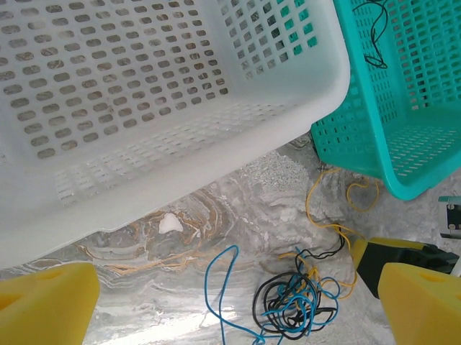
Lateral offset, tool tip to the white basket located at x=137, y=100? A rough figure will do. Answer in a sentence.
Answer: The lateral shift required before the jaws line up with the white basket located at x=137, y=100 is 0.08 meters left.
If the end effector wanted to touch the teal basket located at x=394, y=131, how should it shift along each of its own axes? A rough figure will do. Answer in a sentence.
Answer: In the end effector's frame, the offset from the fingertips to the teal basket located at x=394, y=131 is 0.22 meters right, 0.04 meters down and 0.31 meters forward.
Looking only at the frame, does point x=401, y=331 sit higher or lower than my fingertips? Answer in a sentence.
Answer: In the frame, point x=401, y=331 appears lower than the fingertips.
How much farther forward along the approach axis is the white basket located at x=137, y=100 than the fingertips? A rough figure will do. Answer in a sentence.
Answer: Only counting the approach direction, the white basket located at x=137, y=100 is forward of the fingertip plane by 0.16 meters.
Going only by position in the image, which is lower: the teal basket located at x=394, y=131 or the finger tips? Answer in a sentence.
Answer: The finger tips are lower in the image.
